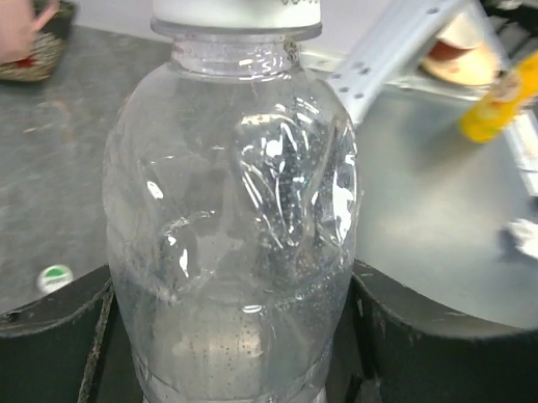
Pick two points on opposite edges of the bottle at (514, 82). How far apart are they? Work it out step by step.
True size: about 6.2 cm
Edge pixels: (505, 72), (531, 102)
Size in pixels = sqrt((531 - 505)^2 + (102 - 72)^2) = 40 px
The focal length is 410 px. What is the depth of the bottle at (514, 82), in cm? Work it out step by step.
Depth = focal length * true size / size in pixels = 410 * 6.2 / 40 = 63.5 cm
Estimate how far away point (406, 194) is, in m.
0.646
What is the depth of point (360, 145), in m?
0.680
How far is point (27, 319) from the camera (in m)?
0.072
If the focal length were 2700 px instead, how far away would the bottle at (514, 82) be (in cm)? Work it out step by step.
Depth = focal length * true size / size in pixels = 2700 * 6.2 / 40 = 418.5 cm
